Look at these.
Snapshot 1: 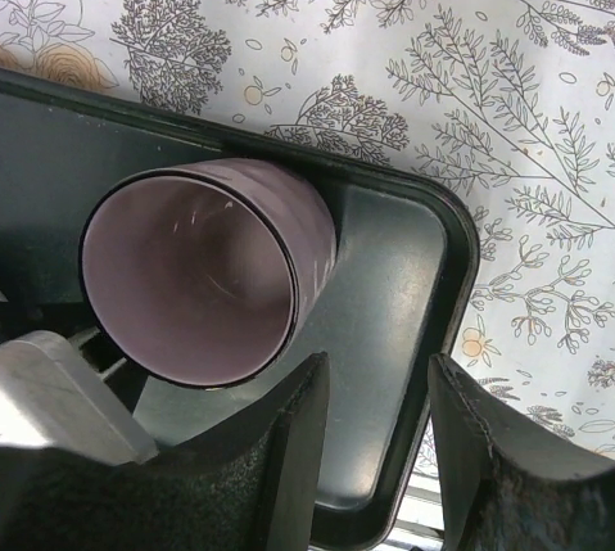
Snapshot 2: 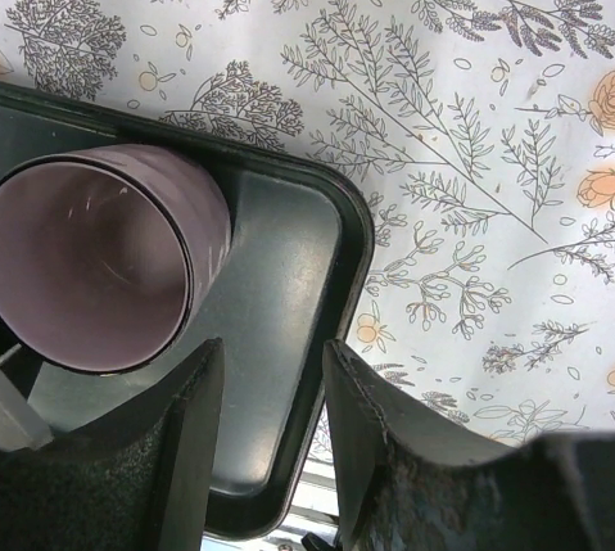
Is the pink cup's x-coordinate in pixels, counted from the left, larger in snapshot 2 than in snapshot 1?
no
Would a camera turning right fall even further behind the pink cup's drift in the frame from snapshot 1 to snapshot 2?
yes
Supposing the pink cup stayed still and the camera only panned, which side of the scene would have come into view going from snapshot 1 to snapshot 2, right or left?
right
